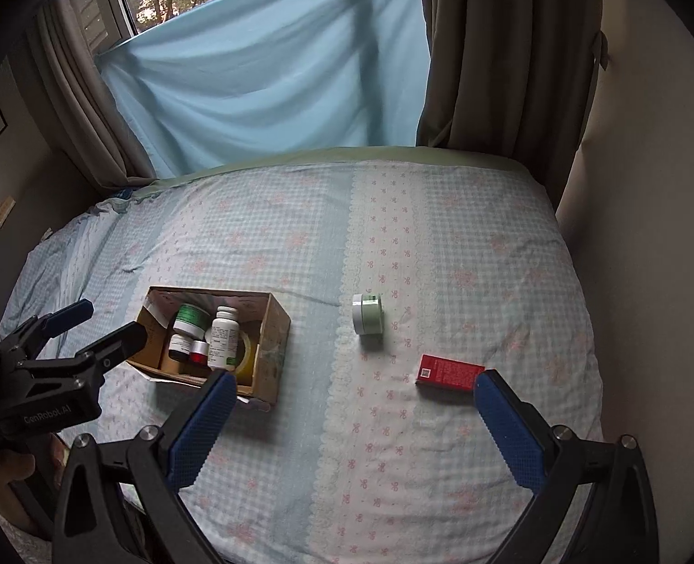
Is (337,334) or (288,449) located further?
(337,334)

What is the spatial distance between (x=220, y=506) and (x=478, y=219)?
30.40 inches

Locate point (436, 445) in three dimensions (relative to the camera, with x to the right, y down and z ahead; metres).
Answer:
(0.136, 0.250, 0.363)

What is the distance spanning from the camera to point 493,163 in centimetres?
65.8

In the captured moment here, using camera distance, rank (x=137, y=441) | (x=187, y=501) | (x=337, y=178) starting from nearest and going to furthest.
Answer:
(x=137, y=441) < (x=187, y=501) < (x=337, y=178)

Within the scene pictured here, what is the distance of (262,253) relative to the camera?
60.9 centimetres

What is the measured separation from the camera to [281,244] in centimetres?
61.4

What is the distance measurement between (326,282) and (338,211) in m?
0.189

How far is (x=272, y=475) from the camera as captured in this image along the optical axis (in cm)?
37.0

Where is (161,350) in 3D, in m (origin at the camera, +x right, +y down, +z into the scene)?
(-0.411, 0.147, 0.508)

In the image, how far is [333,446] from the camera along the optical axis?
1.276 ft

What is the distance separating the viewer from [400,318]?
0.484 metres

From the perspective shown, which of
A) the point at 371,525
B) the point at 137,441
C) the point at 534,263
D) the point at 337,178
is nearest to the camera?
the point at 137,441

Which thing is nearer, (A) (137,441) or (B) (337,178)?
(A) (137,441)

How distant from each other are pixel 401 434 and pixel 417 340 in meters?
0.161

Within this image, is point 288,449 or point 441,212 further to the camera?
point 441,212

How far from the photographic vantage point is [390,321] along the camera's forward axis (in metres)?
0.484

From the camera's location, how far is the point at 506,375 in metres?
0.393

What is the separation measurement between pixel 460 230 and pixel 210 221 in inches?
25.25

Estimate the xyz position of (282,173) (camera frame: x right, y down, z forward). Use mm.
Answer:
(-184, -310, 745)

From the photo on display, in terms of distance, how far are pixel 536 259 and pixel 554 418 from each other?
325 millimetres

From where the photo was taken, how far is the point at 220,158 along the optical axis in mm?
1071

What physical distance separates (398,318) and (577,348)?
0.359 m
